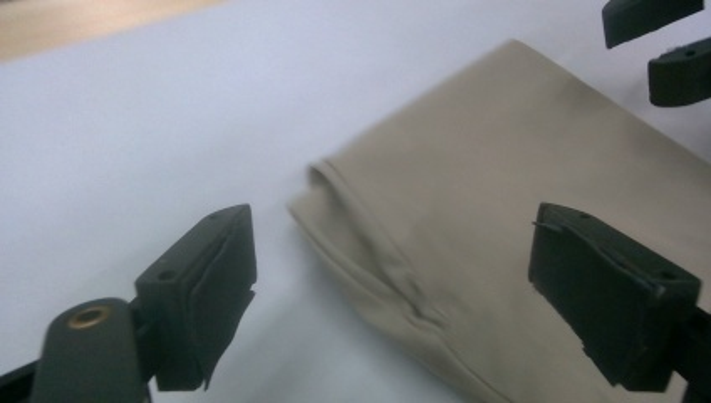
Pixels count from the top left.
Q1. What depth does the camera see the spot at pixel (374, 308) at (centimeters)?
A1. Maybe 12.1 centimeters.

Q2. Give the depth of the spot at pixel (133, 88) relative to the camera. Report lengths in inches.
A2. I'd say 7.3 inches.

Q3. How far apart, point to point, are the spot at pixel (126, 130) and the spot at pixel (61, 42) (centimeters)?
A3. About 12.1 centimeters, straight-line.

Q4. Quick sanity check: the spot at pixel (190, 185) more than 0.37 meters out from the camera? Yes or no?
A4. no

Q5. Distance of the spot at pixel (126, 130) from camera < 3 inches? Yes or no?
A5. no

